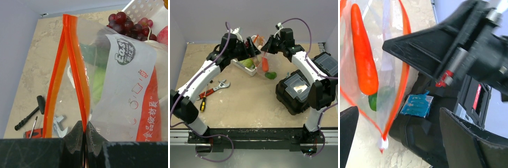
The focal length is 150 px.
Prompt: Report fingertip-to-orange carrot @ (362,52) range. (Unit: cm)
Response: 17.7

